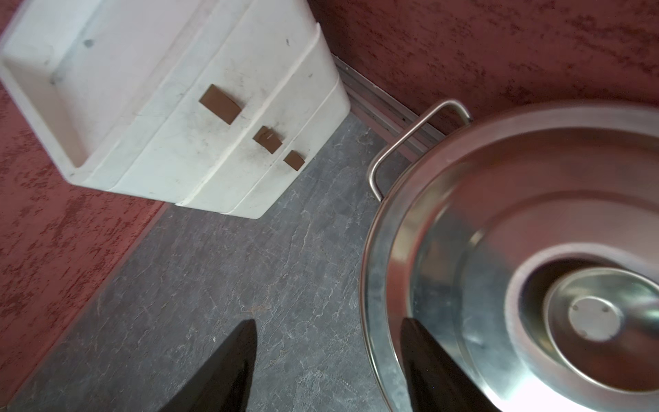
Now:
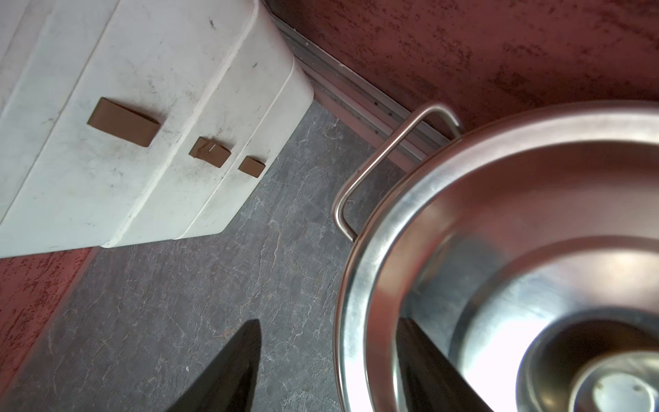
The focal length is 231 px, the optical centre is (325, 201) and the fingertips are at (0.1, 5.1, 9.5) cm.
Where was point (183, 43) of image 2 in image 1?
[267, 53]
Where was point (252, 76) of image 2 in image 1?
[307, 84]
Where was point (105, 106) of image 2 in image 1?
[212, 90]
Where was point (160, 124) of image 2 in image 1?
[240, 110]
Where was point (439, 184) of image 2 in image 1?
[454, 155]
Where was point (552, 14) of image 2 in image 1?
[542, 39]
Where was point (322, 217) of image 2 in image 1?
[349, 210]
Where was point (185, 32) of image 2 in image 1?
[269, 46]
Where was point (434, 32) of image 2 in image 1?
[455, 55]
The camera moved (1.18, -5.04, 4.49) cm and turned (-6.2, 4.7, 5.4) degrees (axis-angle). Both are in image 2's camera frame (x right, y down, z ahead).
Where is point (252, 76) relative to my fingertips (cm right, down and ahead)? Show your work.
Match in image 1: (307, 84)
Lens distortion: small, but non-square pixels can throw off triangulation
Estimated depth ≈ 22.6 cm
Right of the camera ≈ -7.1 cm
Down from the camera ≈ -11.4 cm
From the fingertips = (right, down, depth) − fingertips = (-7.1, -11.4, 22.6) − (0.1, 5.1, 9.5) = (-7.2, -16.5, 13.1) cm
Between the fingers? no
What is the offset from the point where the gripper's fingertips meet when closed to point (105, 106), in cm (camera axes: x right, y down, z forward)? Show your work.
Match in image 1: (212, 90)
Lens distortion: small
With the camera's turn undone = (212, 90) rotated by (6.2, -4.7, -5.4) degrees = (167, 65)
Disparity in x = 167 − 105 = 62 px
Pixels from centre = 167 − 325 = -158 px
Depth = (focal length × move right − pixels from centre × move ahead) / disparity = (231 × 1.18 − (-158) × 4.49) / 62 = (272.58 − (-709.42)) / 62 = 982 / 62 = 15.8 cm
Right of the camera ≈ -15.1 cm
Down from the camera ≈ -6.1 cm
From the fingertips = (right, down, depth) − fingertips = (-15.1, -6.1, 15.8) − (0.1, 5.1, 9.5) = (-15.2, -11.2, 6.3) cm
Between the fingers? no
